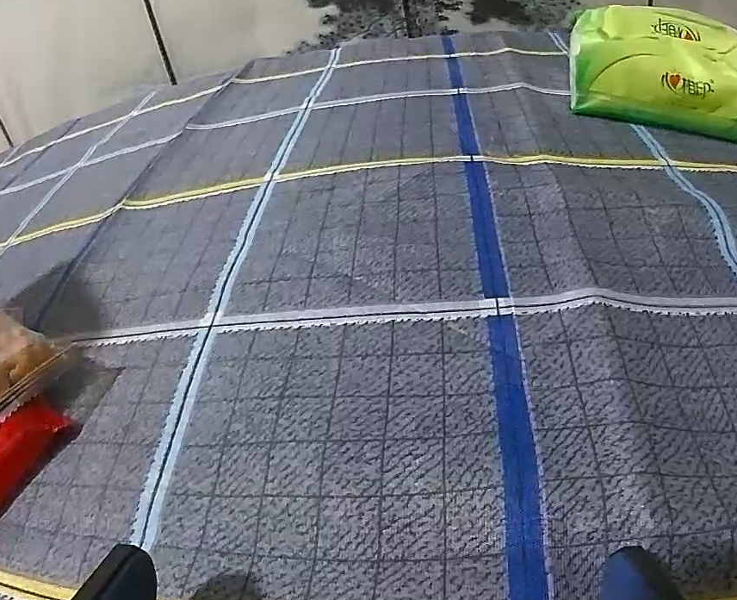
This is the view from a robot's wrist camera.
**Question:** Under 110 millimetres from the camera, the spot at (504, 209)?
**Answer:** No

**Question:** I'd like the distance from the camera to the spot at (686, 212). [mm] Number only.
**Answer:** 204

**Question:** In terms of depth, which comes first from the camera: the spot at (29, 174) or the spot at (729, 559)?
**Answer:** spot at (729, 559)

**Question:** Along the viewing direction, how far away is the spot at (594, 432) (mm)? Number only.
**Answer:** 133

**Question:** In terms of distance from the camera, does the spot at (700, 403) exceed the spot at (16, 53)?
**Answer:** No

**Question:** Can you measure the spot at (16, 53) to the spot at (686, 212) (mm)? Number only.
**Answer:** 1319

